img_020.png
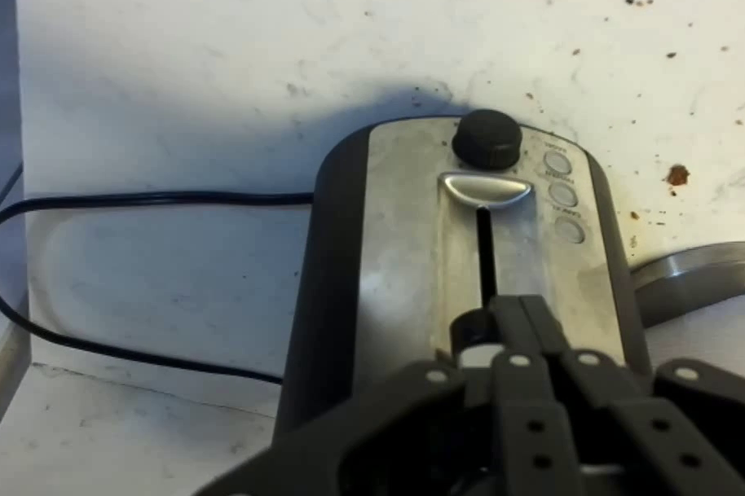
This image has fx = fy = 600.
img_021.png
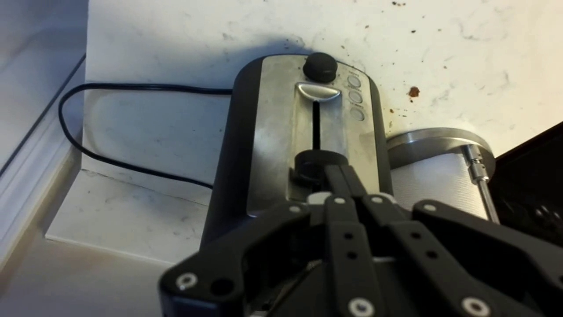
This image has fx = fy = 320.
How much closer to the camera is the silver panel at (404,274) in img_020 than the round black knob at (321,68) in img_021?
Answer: 5.6 cm
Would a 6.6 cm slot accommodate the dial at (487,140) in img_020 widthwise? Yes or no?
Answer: yes
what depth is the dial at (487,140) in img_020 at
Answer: about 23.4 cm
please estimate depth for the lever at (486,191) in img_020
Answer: about 23.2 cm
